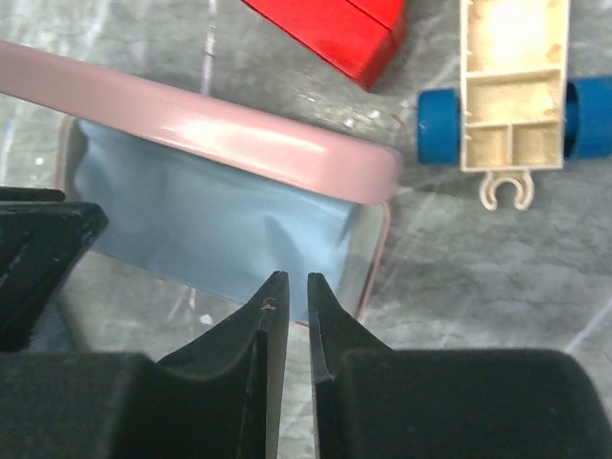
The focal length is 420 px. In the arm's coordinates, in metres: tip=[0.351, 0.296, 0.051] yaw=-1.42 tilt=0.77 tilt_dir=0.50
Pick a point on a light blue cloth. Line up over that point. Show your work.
Light blue cloth: pixel (212, 225)
Going straight down, the gripper lands at: (323, 258)
Offset right in the image ≈ -0.053 m
Offset up in the image ≈ 0.012 m
Image right, in the arm's axes = (cos(yaw), sin(yaw)) = (cos(-1.42), sin(-1.42)) = (0.150, -0.989)
Image up, in the arm's axes = (-sin(yaw), cos(yaw)) = (0.989, 0.150)
Move = offset right × image right + offset up × image up = -0.053 × (0.150, -0.989) + 0.012 × (0.989, 0.150) = (0.004, 0.054) m
Goal = tip + move = (0.351, 0.296) + (0.004, 0.054) = (0.355, 0.350) m
Distance to move = √(0.004² + 0.054²) = 0.054 m
Lined up to begin with (within 0.02 m)? 0.054 ≥ 0.02, so no
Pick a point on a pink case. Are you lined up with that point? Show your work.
Pink case: pixel (330, 164)
Going straight down, the gripper lands at: (323, 258)
Offset right in the image ≈ 0.023 m
Offset up in the image ≈ 0.041 m
Image right, in the arm's axes = (cos(yaw), sin(yaw)) = (cos(-1.42), sin(-1.42)) = (0.150, -0.989)
Image up, in the arm's axes = (-sin(yaw), cos(yaw)) = (0.989, 0.150)
Move = offset right × image right + offset up × image up = 0.023 × (0.150, -0.989) + 0.041 × (0.989, 0.150) = (0.044, -0.017) m
Goal = tip + move = (0.351, 0.296) + (0.044, -0.017) = (0.395, 0.279) m
Distance to move = √(0.044² + (-0.017)²) = 0.047 m
Lined up (within 0.02 m)? 0.047 ≥ 0.02, so no
